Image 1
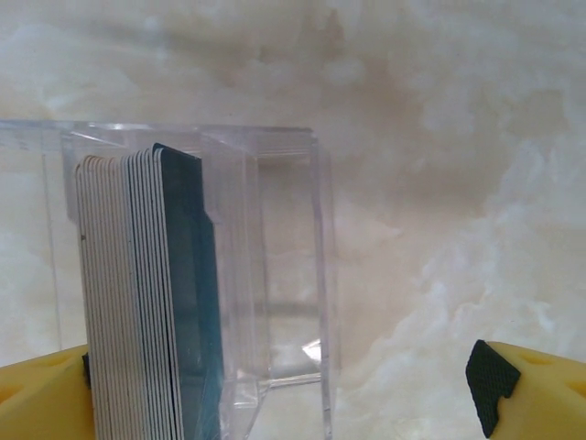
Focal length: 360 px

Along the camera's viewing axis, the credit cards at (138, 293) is 2.9 inches out.
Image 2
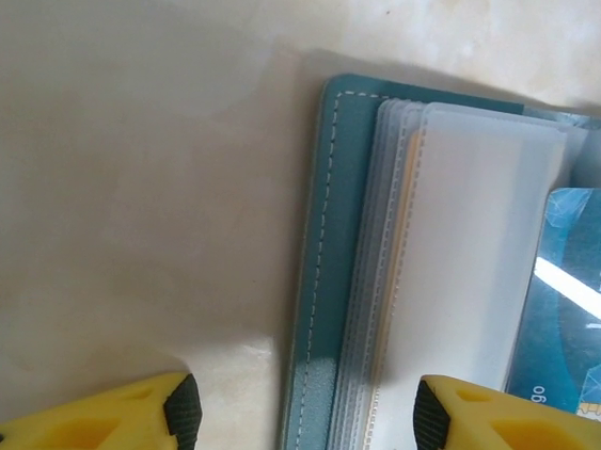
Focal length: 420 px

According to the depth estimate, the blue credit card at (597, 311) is 4.6 inches from the camera.
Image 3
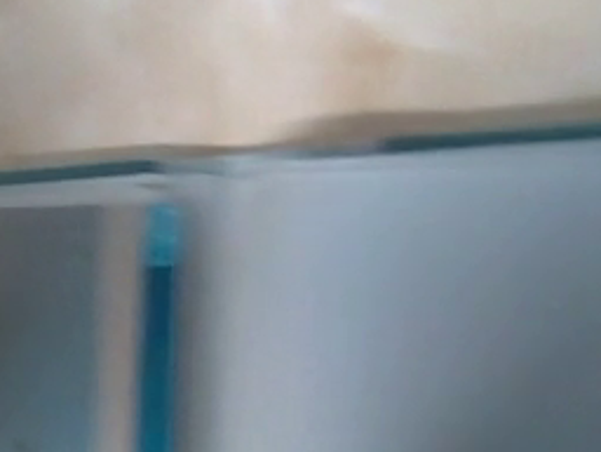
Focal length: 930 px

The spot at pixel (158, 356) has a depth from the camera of 5.2 inches.
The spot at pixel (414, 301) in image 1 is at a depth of 6.7 inches.
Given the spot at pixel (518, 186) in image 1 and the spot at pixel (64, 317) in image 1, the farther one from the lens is the spot at pixel (518, 186) in image 1.
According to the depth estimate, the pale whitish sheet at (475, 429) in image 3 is 4.0 inches from the camera.
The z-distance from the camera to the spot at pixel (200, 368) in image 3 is 5.0 inches.
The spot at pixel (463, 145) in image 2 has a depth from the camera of 3.6 inches.
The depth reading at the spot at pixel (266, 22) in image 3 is 5.4 inches.
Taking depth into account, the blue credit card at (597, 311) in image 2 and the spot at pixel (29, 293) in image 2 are 5.5 inches apart.
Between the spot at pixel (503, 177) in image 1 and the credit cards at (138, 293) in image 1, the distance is 6.9 inches.
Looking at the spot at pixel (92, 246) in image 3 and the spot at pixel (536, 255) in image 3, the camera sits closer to the spot at pixel (536, 255) in image 3.
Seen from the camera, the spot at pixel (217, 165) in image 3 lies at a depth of 5.4 inches.
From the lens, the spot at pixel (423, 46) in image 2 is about 3.7 inches away.
